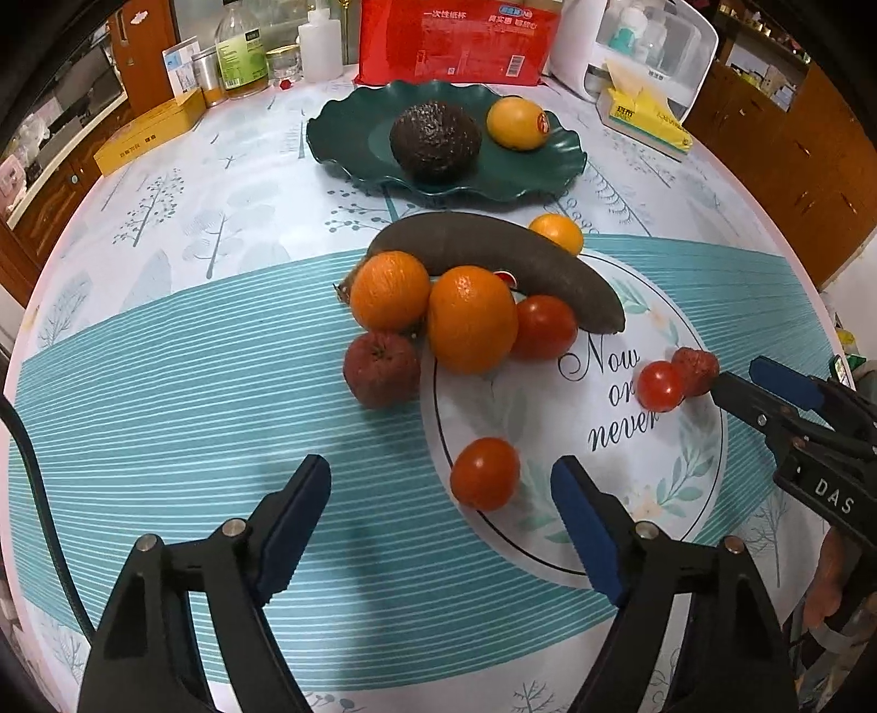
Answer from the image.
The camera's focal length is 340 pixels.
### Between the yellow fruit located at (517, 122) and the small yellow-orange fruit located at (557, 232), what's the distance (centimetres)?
13.2

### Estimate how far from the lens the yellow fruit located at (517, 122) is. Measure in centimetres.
21.7

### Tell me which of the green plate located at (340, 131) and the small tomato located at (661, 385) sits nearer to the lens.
small tomato

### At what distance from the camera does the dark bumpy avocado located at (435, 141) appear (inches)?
6.9

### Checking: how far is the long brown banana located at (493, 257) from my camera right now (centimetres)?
16.2

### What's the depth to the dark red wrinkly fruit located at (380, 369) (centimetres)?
13.1

